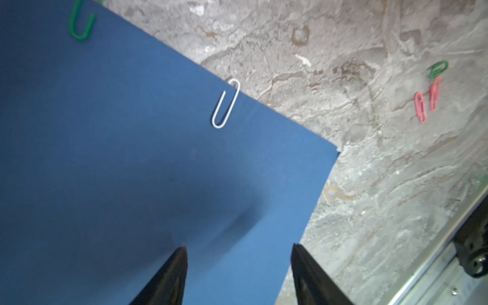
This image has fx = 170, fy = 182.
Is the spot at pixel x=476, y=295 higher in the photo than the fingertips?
nope
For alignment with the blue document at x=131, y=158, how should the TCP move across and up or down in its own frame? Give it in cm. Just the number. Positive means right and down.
[-5.5, -4.7]
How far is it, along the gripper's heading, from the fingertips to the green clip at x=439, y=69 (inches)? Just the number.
4.0
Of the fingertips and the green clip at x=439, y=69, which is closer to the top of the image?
the green clip at x=439, y=69
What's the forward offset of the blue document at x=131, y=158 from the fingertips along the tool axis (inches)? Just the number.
0.6
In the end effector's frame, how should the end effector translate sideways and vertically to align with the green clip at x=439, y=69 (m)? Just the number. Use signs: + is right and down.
[0.173, -0.084]
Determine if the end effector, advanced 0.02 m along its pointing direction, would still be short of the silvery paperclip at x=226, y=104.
yep
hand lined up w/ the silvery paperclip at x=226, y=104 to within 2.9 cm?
nope
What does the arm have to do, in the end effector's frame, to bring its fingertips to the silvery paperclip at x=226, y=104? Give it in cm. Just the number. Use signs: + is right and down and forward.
[-0.8, -6.8, 3.8]
